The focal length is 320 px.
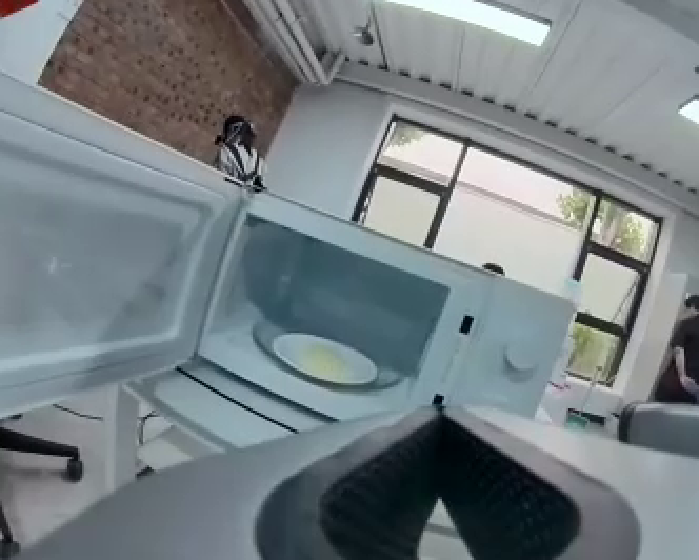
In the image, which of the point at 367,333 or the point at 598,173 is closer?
the point at 367,333

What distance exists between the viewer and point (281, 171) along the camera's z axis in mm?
3324

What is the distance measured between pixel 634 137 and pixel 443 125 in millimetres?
1936

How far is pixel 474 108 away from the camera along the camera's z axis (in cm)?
270.6

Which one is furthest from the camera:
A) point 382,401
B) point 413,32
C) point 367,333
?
point 413,32

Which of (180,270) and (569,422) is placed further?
(569,422)

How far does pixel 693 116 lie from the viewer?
41.66 inches

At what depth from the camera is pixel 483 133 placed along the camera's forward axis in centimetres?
280.0

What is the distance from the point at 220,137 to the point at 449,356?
87.47 inches

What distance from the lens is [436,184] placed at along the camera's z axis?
3081 mm

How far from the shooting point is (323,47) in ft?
9.433

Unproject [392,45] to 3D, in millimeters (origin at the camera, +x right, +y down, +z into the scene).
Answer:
(290, -2125, 2441)

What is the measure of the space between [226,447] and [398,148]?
3284 millimetres

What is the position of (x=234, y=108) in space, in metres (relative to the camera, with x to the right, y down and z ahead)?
(-1.062, -1.460, 2.597)

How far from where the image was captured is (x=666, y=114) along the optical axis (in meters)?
1.500

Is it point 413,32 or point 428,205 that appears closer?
point 413,32

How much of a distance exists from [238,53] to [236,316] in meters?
2.738

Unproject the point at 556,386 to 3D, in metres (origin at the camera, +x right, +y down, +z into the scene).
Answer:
(1.559, 0.876, 2.072)

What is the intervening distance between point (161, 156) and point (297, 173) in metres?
3.190

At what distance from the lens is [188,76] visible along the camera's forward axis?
200.6 cm

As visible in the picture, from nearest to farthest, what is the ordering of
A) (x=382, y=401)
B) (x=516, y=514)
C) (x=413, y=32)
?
(x=516, y=514) < (x=382, y=401) < (x=413, y=32)

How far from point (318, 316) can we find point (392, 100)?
3100 millimetres

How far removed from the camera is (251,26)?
7.318ft
